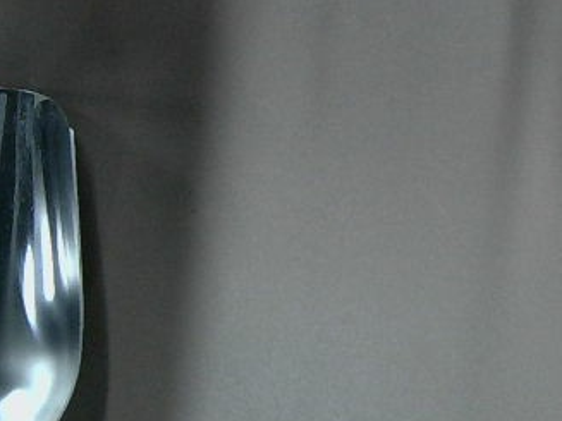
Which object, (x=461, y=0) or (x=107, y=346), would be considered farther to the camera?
(x=107, y=346)

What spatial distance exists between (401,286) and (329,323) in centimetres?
3.3

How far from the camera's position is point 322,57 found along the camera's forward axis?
12.51 inches

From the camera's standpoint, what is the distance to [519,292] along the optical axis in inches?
12.58

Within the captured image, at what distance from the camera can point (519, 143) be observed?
0.314 meters

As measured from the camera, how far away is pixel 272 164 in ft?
1.061

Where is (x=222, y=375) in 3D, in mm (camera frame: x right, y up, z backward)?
(-23, -68, -332)

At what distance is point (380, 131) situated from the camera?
319mm

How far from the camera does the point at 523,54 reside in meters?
0.311

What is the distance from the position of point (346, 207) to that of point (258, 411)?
0.302 ft

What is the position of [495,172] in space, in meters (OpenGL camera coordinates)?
(0.087, 0.015, -0.316)

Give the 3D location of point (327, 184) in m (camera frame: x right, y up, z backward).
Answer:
(0.019, 0.010, -0.322)

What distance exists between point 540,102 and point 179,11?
0.149m

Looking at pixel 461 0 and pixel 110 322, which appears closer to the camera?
pixel 461 0

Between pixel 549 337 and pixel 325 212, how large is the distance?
0.107 m

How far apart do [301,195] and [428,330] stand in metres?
0.077

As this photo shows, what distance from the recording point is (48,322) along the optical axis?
30.6 cm

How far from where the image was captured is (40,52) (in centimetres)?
32.7

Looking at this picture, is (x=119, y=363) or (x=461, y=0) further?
(x=119, y=363)

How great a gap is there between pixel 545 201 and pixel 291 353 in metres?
0.122

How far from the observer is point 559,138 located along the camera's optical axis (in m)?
0.313
